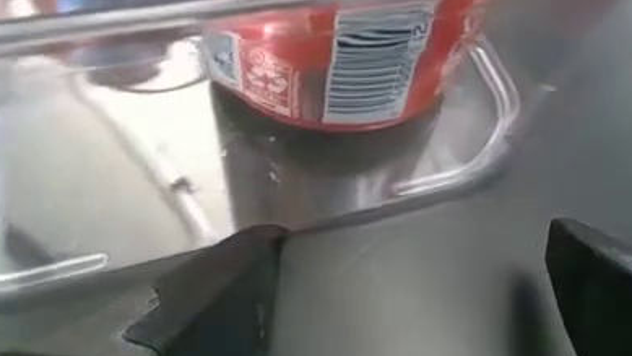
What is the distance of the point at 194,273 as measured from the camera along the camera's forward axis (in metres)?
0.080

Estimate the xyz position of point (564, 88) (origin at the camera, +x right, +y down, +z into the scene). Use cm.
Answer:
(7.6, -2.7, 15.3)

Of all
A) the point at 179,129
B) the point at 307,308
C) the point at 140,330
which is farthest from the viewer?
the point at 179,129

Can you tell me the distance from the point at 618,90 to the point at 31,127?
0.548 ft

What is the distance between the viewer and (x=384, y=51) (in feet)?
0.367

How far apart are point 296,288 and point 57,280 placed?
0.051m

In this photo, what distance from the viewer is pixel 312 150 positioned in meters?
0.138

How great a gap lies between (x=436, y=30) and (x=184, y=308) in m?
0.076

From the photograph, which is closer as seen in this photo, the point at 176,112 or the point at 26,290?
the point at 26,290

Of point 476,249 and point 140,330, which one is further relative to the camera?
point 476,249

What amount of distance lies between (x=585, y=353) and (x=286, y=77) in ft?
0.267

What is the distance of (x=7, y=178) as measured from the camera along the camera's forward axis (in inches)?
5.21

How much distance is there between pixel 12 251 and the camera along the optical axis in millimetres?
123

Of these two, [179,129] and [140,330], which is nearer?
[140,330]

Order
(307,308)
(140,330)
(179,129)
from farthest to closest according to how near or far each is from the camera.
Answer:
(179,129), (307,308), (140,330)

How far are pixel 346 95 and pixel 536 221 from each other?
0.057 metres

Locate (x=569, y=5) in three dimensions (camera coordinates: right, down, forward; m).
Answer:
(0.090, -0.061, 0.176)

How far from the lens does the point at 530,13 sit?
0.565 feet

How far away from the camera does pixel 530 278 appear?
11.9cm

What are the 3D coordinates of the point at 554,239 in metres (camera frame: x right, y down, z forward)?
(0.046, 0.012, 0.098)

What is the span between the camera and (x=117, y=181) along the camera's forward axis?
0.435 ft

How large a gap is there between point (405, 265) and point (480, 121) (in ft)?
0.166

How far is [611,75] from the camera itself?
0.157 m
